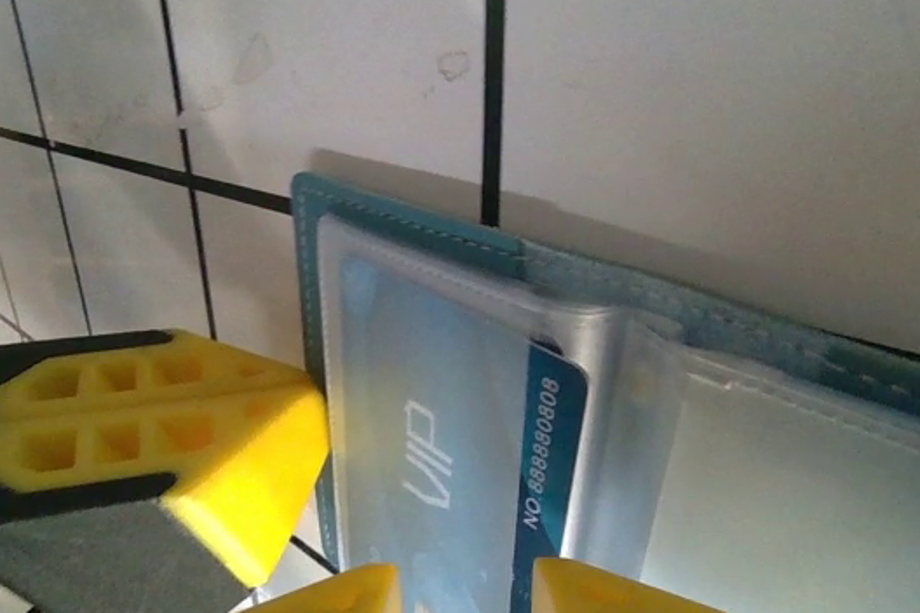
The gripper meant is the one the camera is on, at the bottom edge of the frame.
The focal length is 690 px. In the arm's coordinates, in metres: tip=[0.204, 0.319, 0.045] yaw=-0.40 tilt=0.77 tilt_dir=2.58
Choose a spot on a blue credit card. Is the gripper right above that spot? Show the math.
Blue credit card: pixel (546, 443)
Where the gripper would land: (546, 536)
Offset right in the picture ≈ 0.000 m
Offset up in the picture ≈ 0.016 m
Picture right, in the arm's axes = (cos(yaw), sin(yaw)) = (cos(-0.40), sin(-0.40)) = (0.921, -0.389)
Picture up, in the arm's axes = (-sin(yaw), cos(yaw)) = (0.389, 0.921)
Move = offset right × picture right + offset up × picture up = 0.000 × (0.921, -0.389) + 0.016 × (0.389, 0.921) = (0.006, 0.015) m
New position = tip + move = (0.204, 0.319) + (0.006, 0.015) = (0.210, 0.334) m
Length of the move = √(0.006² + 0.015²) = 0.016 m
Lined up (within 0.02 m)? 0.016 < 0.02, so yes
